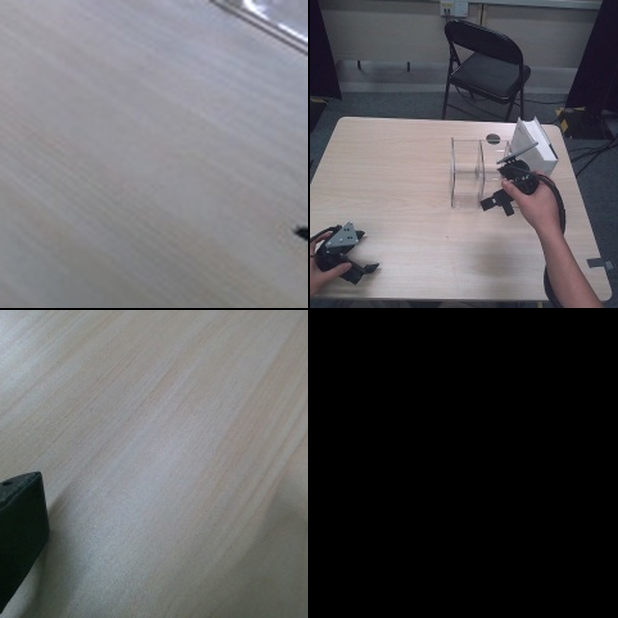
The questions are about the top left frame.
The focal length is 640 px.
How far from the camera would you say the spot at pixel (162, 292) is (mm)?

~235 mm.

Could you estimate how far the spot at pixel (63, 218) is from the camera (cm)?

~23.9 cm.

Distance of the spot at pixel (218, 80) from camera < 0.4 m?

Yes.

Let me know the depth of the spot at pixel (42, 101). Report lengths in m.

~0.241 m.

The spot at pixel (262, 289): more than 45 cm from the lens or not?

No.

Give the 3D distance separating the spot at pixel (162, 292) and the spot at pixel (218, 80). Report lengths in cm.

~7.8 cm.

